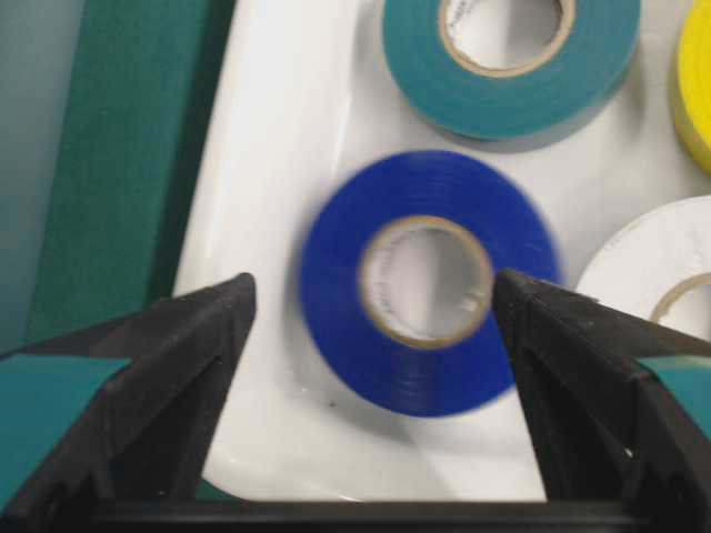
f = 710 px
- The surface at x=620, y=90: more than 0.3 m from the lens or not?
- nope
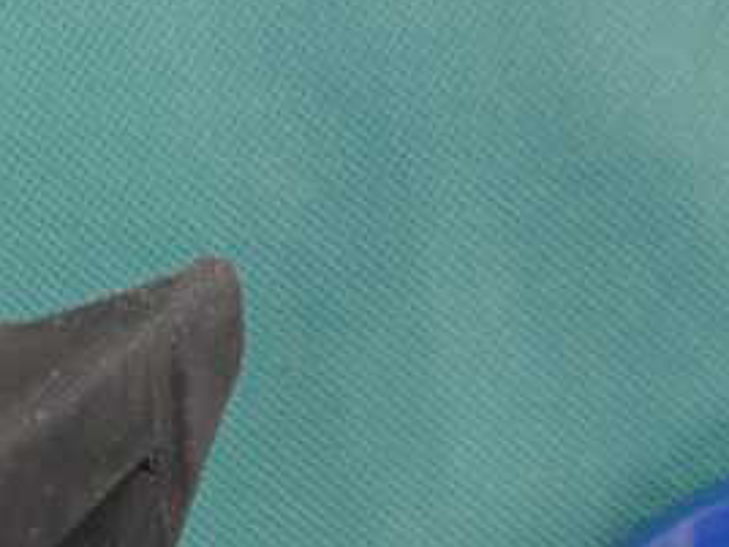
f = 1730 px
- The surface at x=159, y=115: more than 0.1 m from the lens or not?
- yep
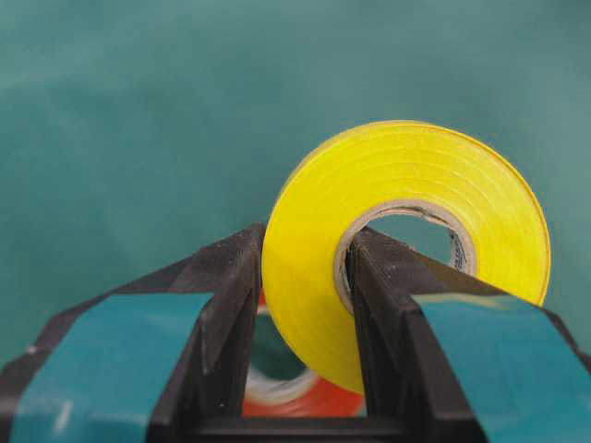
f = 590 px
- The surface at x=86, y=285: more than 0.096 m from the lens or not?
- yep
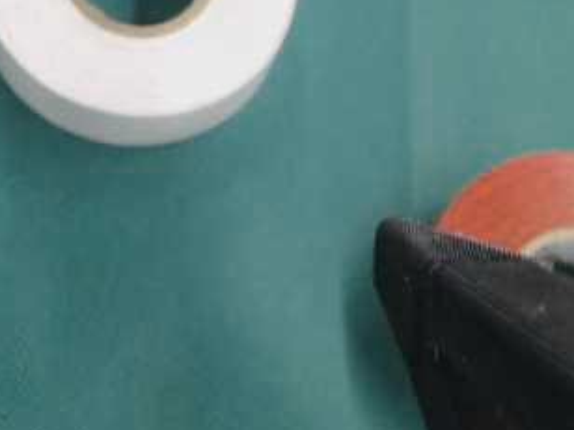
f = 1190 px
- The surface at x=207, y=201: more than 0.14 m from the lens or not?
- yep
